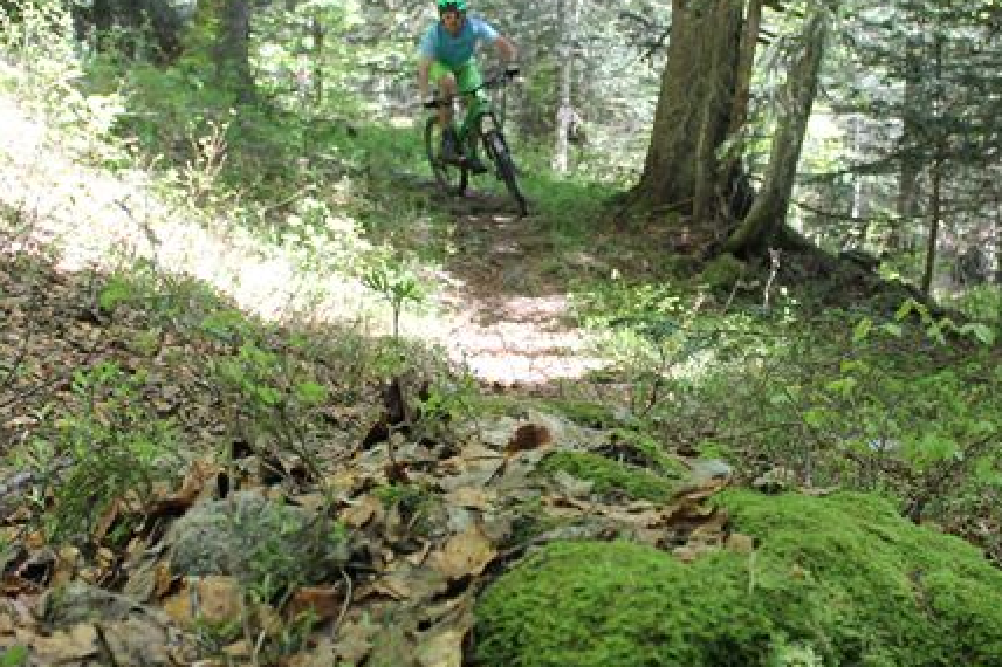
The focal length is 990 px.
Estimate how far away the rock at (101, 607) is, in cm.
245.1
